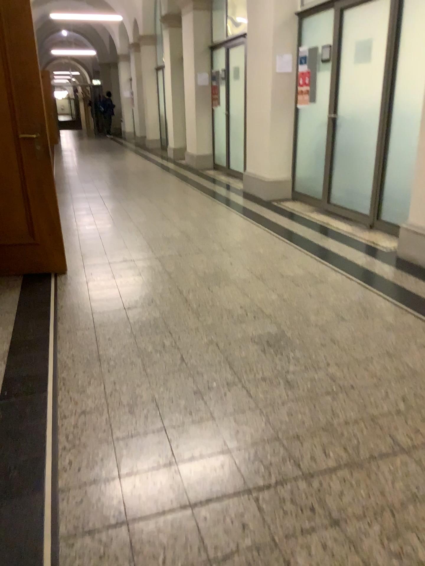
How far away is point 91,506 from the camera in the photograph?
4.91 feet

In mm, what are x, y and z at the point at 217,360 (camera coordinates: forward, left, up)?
(2361, -27, -421)

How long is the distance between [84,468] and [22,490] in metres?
0.21

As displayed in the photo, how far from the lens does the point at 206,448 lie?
174cm

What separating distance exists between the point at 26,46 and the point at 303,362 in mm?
2685

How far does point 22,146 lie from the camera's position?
327 centimetres

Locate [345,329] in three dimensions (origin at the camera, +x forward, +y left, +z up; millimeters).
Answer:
(2666, -760, -299)

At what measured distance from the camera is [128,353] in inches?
95.8

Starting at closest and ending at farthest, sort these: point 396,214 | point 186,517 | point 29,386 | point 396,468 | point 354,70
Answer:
1. point 186,517
2. point 396,468
3. point 29,386
4. point 396,214
5. point 354,70

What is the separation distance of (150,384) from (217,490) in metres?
0.71

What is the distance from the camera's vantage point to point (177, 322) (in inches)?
109

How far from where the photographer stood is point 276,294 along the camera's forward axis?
10.5ft

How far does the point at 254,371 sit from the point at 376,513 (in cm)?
90

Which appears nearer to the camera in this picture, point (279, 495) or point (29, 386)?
point (279, 495)

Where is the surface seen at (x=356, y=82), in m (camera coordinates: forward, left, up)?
(4.88, -1.50, 2.03)

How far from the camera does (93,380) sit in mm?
2199

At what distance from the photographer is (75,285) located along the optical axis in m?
3.38

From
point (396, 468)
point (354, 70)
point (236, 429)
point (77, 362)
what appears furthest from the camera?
point (354, 70)

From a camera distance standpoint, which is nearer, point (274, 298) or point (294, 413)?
point (294, 413)

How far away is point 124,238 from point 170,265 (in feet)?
3.02

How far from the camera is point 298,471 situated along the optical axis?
1634 mm

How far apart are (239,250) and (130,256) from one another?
0.95m
